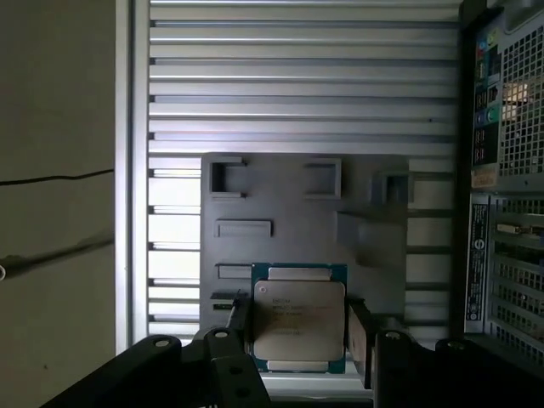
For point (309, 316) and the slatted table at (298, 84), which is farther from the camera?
The slatted table at (298, 84), by depth.
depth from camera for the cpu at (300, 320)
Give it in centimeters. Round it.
16 cm from the camera.
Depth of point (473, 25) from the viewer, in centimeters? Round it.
It's 32 cm away.
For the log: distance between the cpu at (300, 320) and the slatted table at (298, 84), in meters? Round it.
About 0.27 m apart.
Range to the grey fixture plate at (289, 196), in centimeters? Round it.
35 cm or so.
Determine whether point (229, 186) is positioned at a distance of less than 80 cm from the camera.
yes
